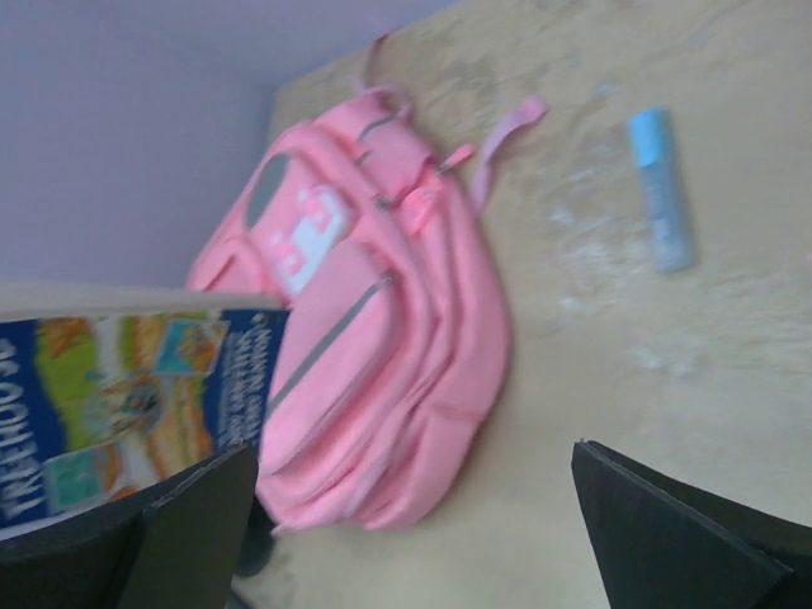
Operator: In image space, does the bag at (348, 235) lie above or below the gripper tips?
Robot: above
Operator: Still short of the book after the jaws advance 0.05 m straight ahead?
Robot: yes
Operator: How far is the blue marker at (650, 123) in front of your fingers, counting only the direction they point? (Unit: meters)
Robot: 0.279 m
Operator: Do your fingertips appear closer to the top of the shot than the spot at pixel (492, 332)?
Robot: no
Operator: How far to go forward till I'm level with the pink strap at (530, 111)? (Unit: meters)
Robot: 0.379 m
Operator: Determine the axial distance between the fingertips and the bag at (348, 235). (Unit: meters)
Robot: 0.366 m
